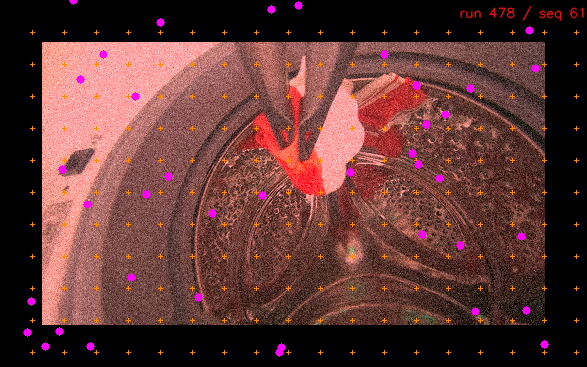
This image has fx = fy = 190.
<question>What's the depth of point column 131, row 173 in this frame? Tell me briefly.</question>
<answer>Point column 131, row 173 sits about 101 millimeters away.</answer>
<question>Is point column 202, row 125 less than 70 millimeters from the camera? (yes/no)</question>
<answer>no</answer>
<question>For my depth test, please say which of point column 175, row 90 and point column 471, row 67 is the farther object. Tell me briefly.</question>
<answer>I think point column 471, row 67.</answer>
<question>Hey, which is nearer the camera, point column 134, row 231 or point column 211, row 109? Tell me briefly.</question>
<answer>Going with point column 134, row 231.</answer>
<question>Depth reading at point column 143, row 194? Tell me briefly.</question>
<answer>It's about 102 millimeters away.</answer>
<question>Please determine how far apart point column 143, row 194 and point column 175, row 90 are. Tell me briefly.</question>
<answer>It's about 76 millimeters.</answer>
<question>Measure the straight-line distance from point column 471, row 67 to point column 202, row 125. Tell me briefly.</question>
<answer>225 millimeters</answer>
